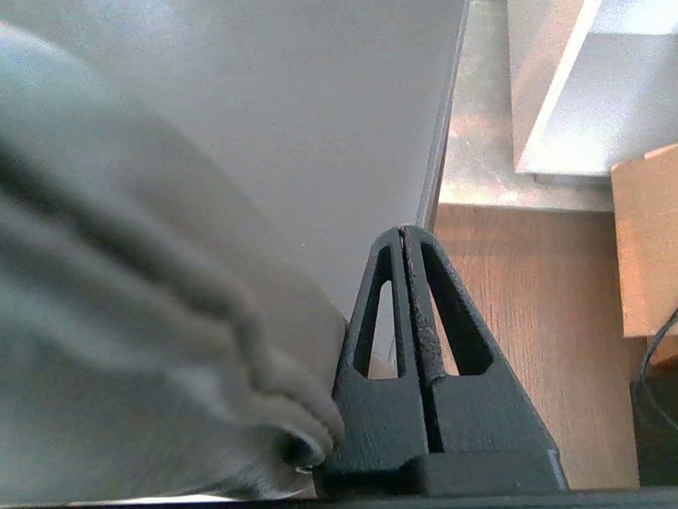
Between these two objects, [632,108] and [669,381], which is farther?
[632,108]

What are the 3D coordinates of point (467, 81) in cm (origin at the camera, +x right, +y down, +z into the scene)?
(30.2, -40.7, 105.4)

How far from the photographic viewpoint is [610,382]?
733mm

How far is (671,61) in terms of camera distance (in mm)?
840

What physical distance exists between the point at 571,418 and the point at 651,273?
0.891 ft

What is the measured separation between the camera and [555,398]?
739 millimetres

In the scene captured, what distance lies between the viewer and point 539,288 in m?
0.821

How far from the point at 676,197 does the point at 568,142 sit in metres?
0.221

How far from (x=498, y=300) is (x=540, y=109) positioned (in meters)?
0.346

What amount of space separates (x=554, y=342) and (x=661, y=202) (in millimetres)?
285

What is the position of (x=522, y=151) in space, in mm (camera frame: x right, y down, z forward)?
(309, -173, 746)

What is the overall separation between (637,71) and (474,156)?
347mm

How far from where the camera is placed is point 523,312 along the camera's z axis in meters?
0.808

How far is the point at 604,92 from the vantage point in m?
0.827

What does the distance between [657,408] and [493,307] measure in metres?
0.293

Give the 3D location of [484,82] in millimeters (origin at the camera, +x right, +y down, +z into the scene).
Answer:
(344, -407, 1056)

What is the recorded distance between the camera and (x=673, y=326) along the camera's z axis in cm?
56.7

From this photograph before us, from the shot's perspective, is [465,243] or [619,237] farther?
[465,243]

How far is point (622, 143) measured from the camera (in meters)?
0.790

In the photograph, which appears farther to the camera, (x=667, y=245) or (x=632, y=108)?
(x=632, y=108)

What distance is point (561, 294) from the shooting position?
80.9cm
